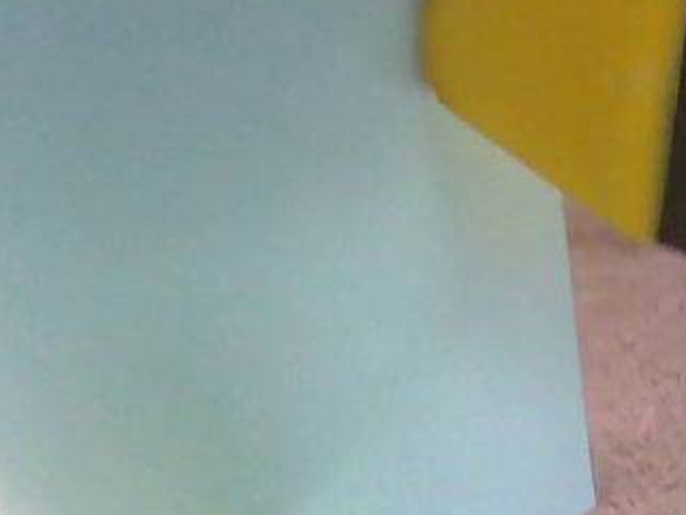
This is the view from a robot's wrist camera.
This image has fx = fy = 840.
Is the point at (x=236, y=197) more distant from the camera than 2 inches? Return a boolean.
true

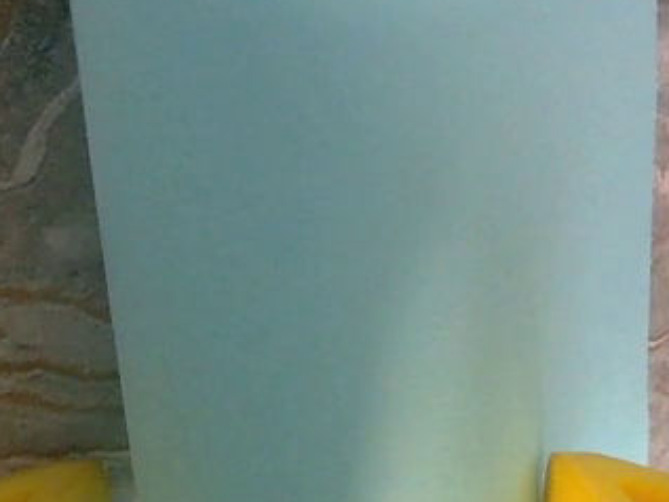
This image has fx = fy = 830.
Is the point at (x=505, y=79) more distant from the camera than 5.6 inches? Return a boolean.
false

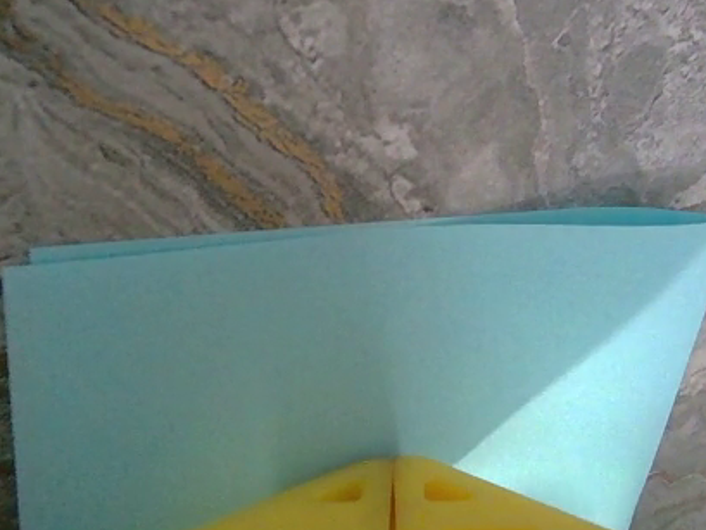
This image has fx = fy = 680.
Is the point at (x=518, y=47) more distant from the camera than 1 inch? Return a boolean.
true

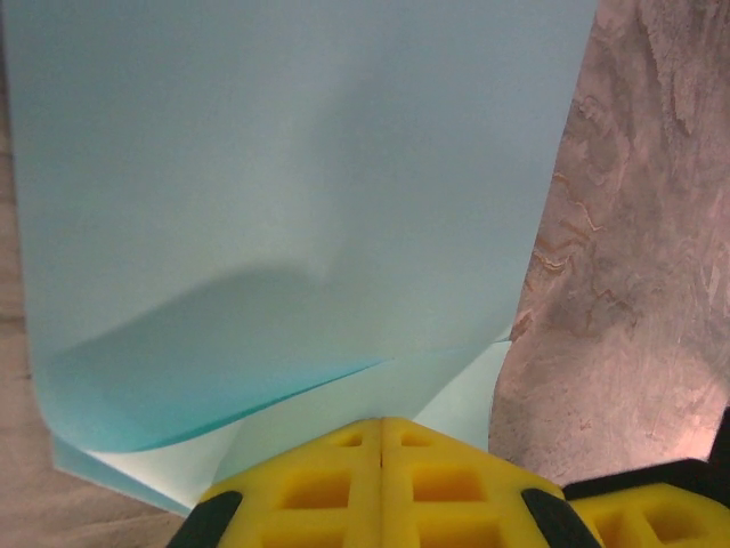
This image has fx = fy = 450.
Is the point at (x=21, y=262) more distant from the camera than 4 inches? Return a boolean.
false

